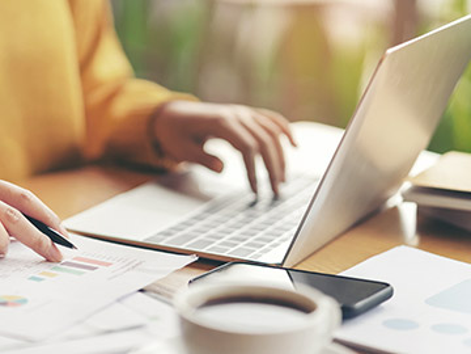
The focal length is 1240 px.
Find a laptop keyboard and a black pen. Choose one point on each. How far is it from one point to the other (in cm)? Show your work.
Laptop keyboard: at (242, 222), depth ≈ 111.4 cm
Black pen: at (50, 232), depth ≈ 98.1 cm
Gap across the image ≈ 16.2 cm
Depth gap = 111.4 − 98.1 = 13.3 cm
Straight-line distance = √(gap across the image² + depth gap²) = √(16.2² + 13.3²) = 21.0 cm
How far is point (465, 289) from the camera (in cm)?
92.5
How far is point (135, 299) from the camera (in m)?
0.892
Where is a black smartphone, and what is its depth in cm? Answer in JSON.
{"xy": [292, 278], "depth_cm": 92.2}
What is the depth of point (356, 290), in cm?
88.8
